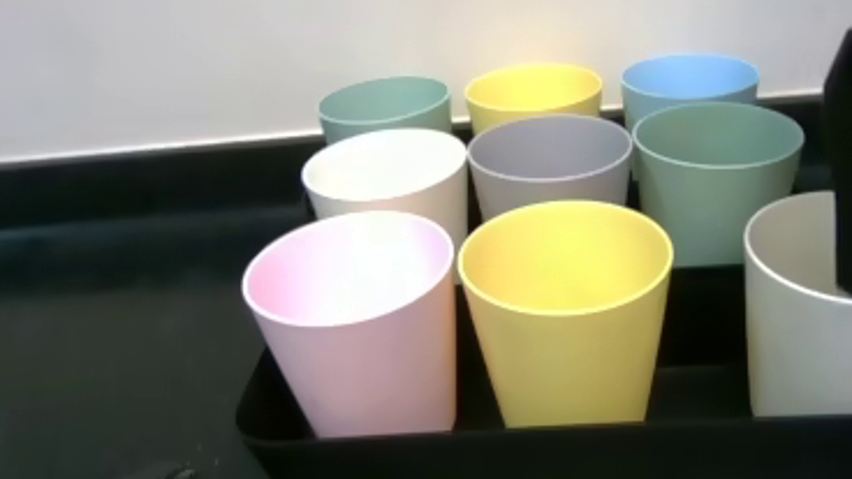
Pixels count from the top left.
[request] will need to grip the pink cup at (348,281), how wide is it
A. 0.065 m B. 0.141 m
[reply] A
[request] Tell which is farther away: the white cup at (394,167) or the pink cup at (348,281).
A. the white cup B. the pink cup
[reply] A
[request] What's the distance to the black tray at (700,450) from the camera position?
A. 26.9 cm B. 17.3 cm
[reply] A
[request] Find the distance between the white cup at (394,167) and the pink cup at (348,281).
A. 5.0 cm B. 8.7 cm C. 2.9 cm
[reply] B
